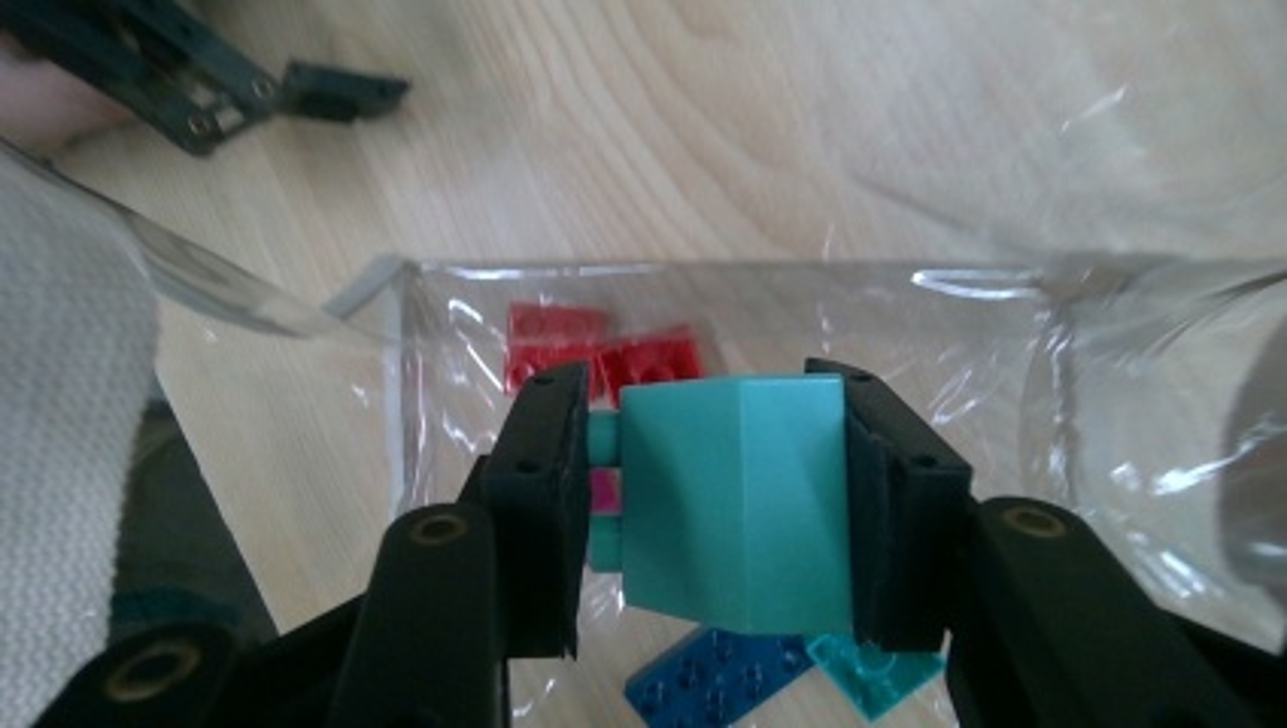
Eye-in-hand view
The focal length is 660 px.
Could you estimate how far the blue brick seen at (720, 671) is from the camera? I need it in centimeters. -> 23
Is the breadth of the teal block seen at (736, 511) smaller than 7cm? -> Yes
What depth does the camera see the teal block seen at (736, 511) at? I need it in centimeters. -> 9
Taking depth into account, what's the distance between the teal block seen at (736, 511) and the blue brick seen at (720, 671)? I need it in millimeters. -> 169
